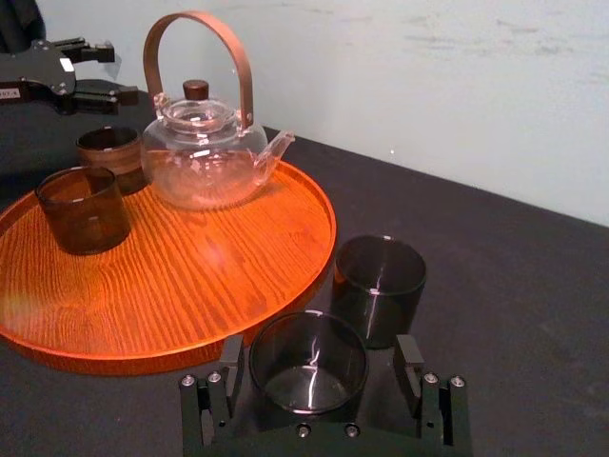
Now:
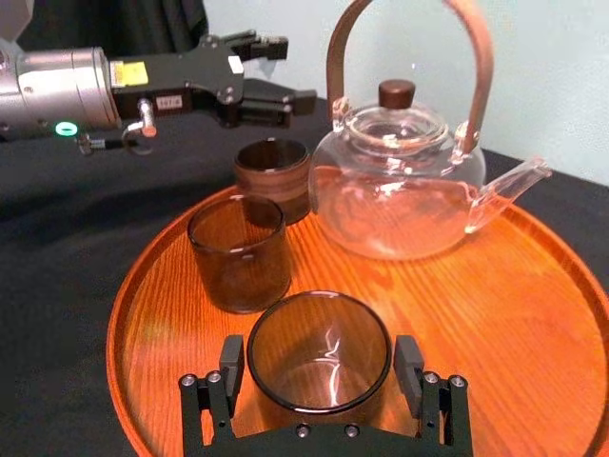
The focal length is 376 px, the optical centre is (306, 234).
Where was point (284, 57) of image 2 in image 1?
[112, 60]
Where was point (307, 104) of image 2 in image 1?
[131, 97]
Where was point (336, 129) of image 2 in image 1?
[159, 117]
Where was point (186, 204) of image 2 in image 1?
[34, 186]
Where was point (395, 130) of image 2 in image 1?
[200, 116]
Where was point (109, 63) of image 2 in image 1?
out of view
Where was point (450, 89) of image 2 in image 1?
[262, 89]
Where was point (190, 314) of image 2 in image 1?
[45, 260]
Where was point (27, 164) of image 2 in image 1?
out of view
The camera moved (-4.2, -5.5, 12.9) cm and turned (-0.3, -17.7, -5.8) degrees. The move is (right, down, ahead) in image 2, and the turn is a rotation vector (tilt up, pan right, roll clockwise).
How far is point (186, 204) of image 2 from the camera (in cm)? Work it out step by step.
Same point in image 1: (34, 186)
Lens distortion: small
Without the rotation = (34, 186) rotated by (0.3, 17.7, 5.8) degrees = (187, 173)
Disparity in y = 173 - 204 = -31 px
Pixels from centre = 173 - 234 = -61 px
Depth = (focal length * move down - pixels from centre * move ahead) / disparity = (376 * (-5.5) - (-61) * 12.9) / (-31) = (-2068 - (-786.9)) / (-31) = -1281.1 / (-31) = 41.3 cm
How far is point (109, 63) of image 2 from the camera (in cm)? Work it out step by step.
Same point in image 1: out of view, so can't triangulate
Estimated depth ≈ 27.5 cm
